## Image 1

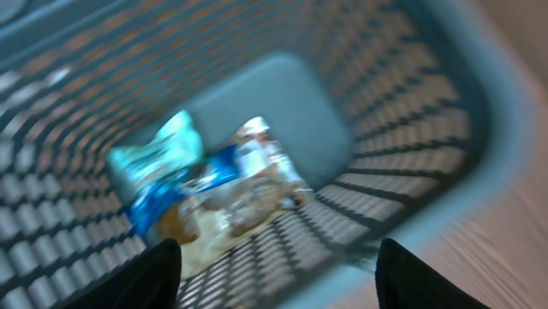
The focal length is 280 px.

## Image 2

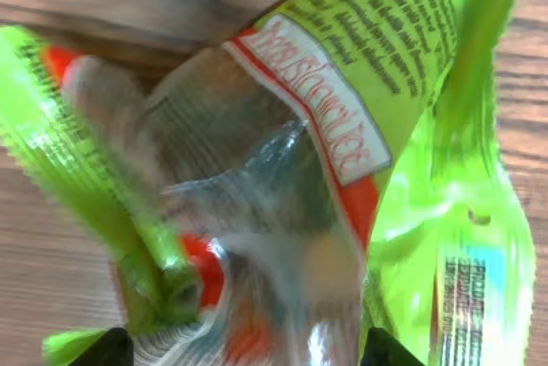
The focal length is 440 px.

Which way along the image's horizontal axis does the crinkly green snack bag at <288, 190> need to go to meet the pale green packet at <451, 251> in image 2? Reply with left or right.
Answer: right
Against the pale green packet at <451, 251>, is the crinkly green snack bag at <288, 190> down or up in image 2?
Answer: up
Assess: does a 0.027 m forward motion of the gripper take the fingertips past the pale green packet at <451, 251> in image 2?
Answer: nope
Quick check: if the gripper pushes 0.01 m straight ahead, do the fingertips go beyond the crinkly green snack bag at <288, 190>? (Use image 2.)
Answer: nope
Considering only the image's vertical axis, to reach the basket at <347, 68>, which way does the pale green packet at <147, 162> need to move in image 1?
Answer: up
